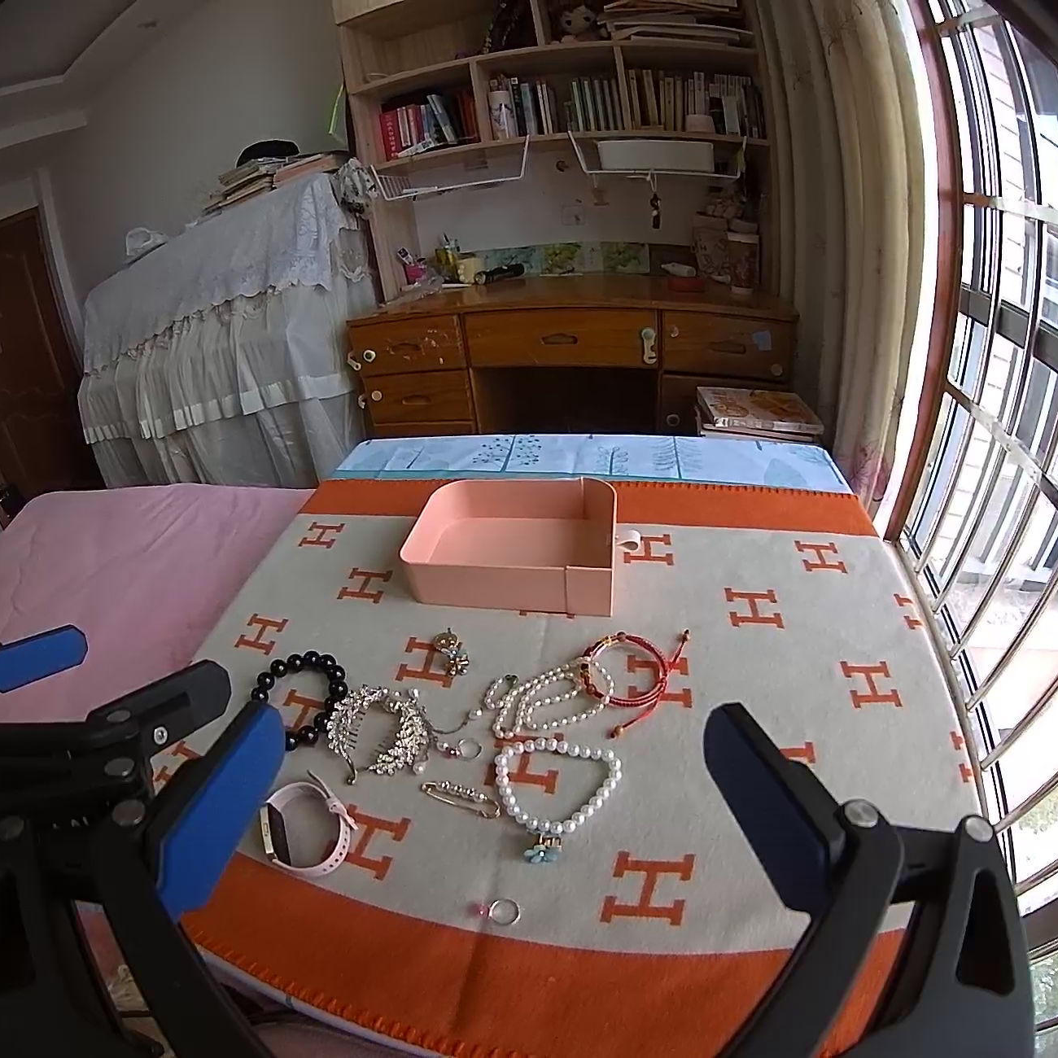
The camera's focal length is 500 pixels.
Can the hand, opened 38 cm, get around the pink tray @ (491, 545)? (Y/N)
Y
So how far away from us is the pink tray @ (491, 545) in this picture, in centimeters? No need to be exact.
Roughly 48 cm
